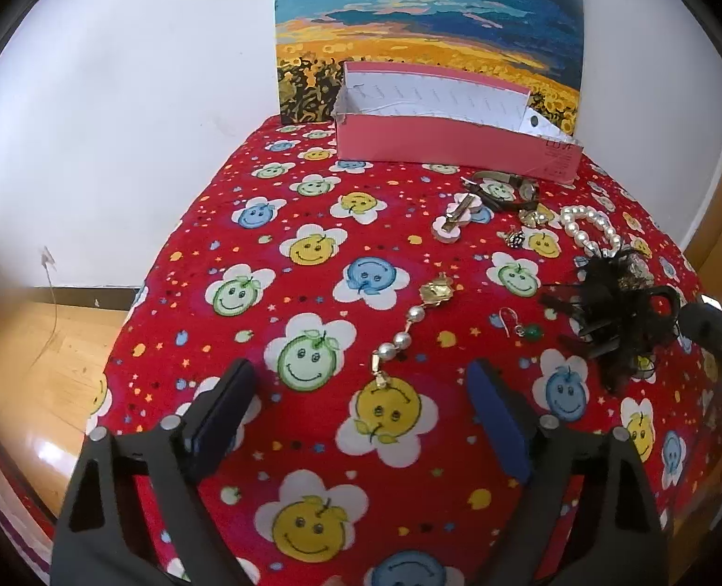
Where along the depth axis is the box at (451,146), counting from the camera? Answer in metres. No need to be exact. Reply in plain English.
Estimated at 0.23 m.
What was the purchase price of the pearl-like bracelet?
The price cannot be determined from the photo.
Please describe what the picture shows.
A gripper is positioned over a red cloth patterned with smiling flowers, on which lie several pieces of jewellery, a tangled black object and an open pink box, with a colourful painting behind them.
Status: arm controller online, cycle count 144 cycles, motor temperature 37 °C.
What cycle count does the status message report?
144 cycles.
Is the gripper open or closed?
The gripper is open.
